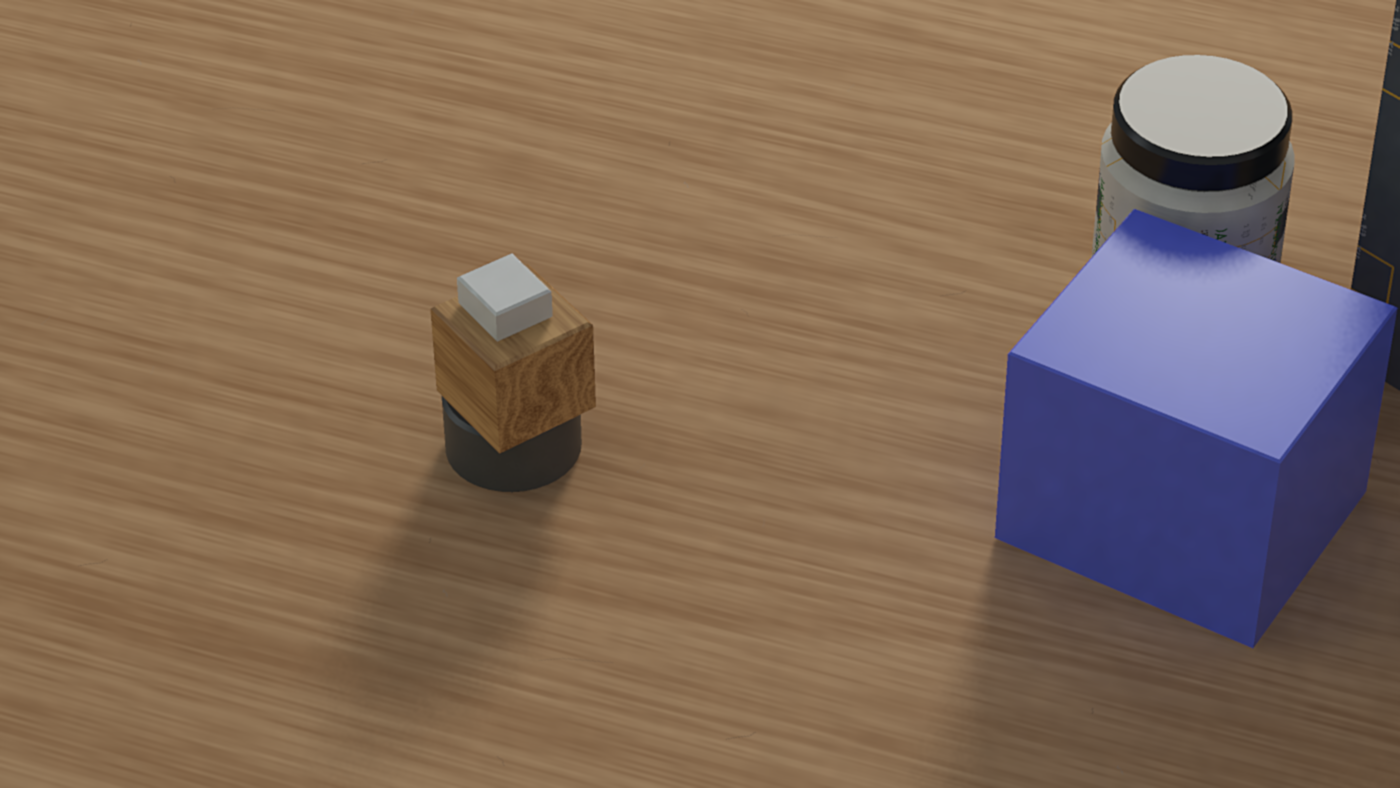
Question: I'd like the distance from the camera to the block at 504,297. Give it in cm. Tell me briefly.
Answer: In camera coordinates, the block at 504,297 has a depth of 111.6 centimetres.

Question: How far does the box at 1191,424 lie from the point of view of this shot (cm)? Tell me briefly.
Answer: From the viewpoint of this photo, the box at 1191,424 is 106.2 centimetres away.

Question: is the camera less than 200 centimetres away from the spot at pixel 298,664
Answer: Yes.

